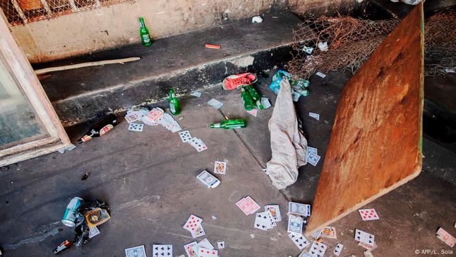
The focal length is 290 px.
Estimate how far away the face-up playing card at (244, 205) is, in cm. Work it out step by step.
Edge pixels: (239, 200), (251, 214)
Real size ≈ 17.6 cm
Size in the image = sqrt((251 - 239)^2 + (214 - 200)^2) = 18 px
Distance from the camera = focal length * real size / size in the image = 290 * 17.6 / 18 = 283.6 cm
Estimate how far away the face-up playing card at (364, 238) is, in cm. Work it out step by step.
Edge pixels: (354, 234), (374, 240)
Real size ≈ 19.3 cm
Size in the image = sqrt((374 - 354)^2 + (240 - 234)^2) = 21 px
Distance from the camera = focal length * real size / size in the image = 290 * 19.3 / 21 = 266.5 cm
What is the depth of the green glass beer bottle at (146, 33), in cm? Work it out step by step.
Edge pixels: (140, 16), (148, 46)
Real size ≈ 41.0 cm
Size in the image = sqrt((148 - 140)^2 + (46 - 16)^2) = 31 px
Distance from the camera = focal length * real size / size in the image = 290 * 41.0 / 31 = 383.5 cm
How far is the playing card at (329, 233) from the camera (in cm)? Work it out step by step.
Edge pixels: (321, 232), (336, 232)
Real size ≈ 13.9 cm
Size in the image = 336 - 321 = 15 px
Distance from the camera = focal length * real size / size in the image = 290 * 13.9 / 15 = 268.7 cm
